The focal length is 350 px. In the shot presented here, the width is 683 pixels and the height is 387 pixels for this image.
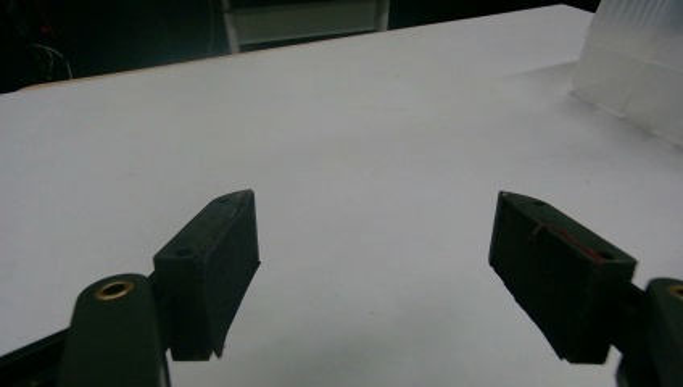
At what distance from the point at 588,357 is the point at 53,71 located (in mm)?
1873

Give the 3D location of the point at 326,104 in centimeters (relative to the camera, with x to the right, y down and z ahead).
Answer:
(-1.4, -8.2, 31.8)

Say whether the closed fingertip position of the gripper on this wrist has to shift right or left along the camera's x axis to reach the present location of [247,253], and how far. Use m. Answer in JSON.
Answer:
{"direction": "left", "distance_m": 0.034}

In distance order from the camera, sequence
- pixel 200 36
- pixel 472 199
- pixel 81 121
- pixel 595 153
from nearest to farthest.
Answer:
pixel 472 199, pixel 595 153, pixel 81 121, pixel 200 36

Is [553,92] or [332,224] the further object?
[553,92]

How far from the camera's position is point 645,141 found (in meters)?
0.28

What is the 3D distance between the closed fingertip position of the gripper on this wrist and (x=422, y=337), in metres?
0.08

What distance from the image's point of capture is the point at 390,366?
0.15 m

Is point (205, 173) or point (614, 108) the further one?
point (614, 108)

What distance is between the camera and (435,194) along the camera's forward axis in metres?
0.23

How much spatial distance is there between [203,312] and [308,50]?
393 mm

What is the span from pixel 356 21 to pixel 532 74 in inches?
55.72

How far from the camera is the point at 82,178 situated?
238 millimetres

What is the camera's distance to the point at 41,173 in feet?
0.79

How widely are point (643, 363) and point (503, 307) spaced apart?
117 mm

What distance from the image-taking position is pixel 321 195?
22.8 centimetres

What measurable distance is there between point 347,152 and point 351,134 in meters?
0.03

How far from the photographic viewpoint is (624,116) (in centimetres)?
30.1

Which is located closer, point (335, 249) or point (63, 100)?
point (335, 249)

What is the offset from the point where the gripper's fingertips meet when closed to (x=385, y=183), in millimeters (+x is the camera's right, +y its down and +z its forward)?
(20, -15, 125)

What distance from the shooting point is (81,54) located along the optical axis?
57.46 inches

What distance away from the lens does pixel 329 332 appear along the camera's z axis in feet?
0.53

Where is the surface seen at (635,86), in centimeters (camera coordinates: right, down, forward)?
(24.1, -8.8, 28.5)

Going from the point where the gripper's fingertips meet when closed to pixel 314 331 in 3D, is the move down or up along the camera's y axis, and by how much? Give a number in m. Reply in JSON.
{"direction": "down", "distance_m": 0.056}

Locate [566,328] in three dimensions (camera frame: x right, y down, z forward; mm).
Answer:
(48, 28, 73)

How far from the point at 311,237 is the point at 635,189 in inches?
8.75

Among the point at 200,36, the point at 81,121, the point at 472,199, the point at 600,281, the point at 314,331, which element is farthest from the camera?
the point at 200,36
